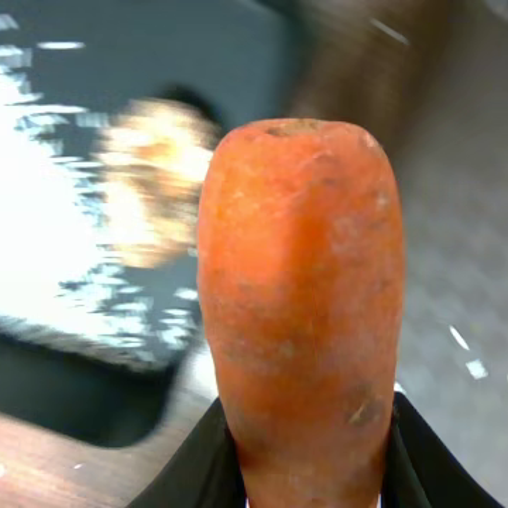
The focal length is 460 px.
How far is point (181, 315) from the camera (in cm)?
20.0
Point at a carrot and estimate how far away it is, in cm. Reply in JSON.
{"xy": [301, 218], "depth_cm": 6.0}
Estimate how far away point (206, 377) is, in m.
0.211
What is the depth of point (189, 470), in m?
0.062
